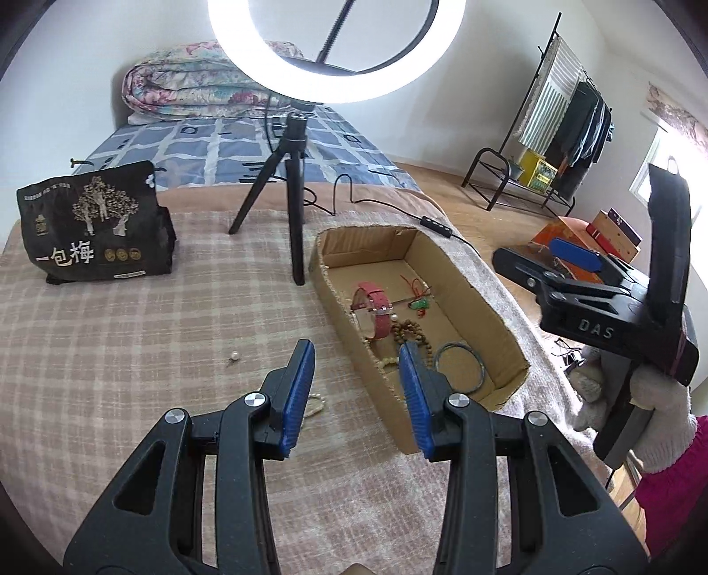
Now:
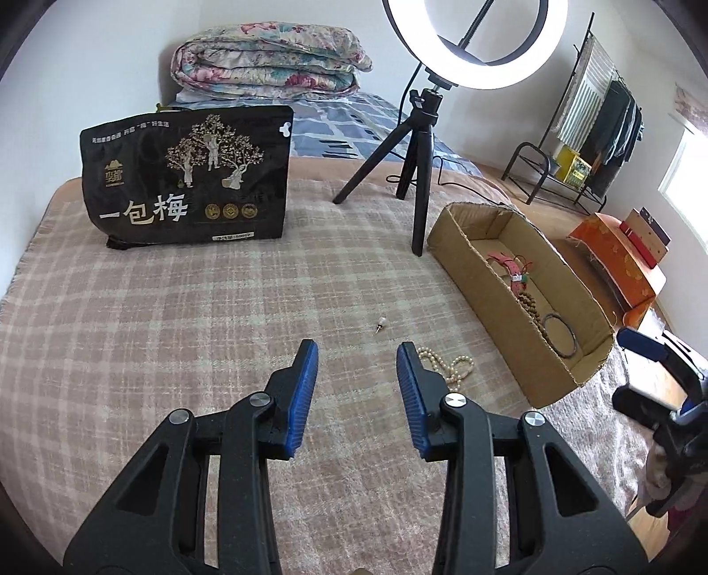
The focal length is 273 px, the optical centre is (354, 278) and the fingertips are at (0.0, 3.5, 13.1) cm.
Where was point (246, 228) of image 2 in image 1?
[136, 268]
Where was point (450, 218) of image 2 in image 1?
[316, 247]
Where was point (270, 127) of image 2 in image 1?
[139, 181]
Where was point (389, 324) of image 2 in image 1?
[243, 358]
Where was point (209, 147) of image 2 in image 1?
[98, 203]
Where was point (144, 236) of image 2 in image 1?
[69, 275]
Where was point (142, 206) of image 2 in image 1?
[62, 251]
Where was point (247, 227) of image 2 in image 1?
[136, 267]
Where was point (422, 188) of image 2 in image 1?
[295, 215]
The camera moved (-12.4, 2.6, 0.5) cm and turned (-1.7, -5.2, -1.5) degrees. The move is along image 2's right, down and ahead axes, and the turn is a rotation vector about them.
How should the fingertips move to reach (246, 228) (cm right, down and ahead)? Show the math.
Same point in image 1: (136, 268)
Lens distortion: too large to triangulate
Estimated depth ≈ 26.8 cm
Right of the camera ≈ -11.4 cm
Down from the camera ≈ -5.3 cm
Offset = (right, down, depth) - fingertips = (-11.4, -5.3, 26.8) - (0.0, 3.5, 13.1) = (-11.4, -8.8, 13.7) cm
Between the fingers? no
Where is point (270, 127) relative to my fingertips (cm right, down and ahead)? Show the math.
Same point in image 1: (139, 181)
Lens distortion: too large to triangulate
Estimated depth ≈ 21.2 cm
Right of the camera ≈ -7.7 cm
Down from the camera ≈ -13.7 cm
Offset = (right, down, depth) - fingertips = (-7.7, -13.7, 21.2) - (0.0, 3.5, 13.1) = (-7.7, -17.2, 8.1) cm
Between the fingers? no
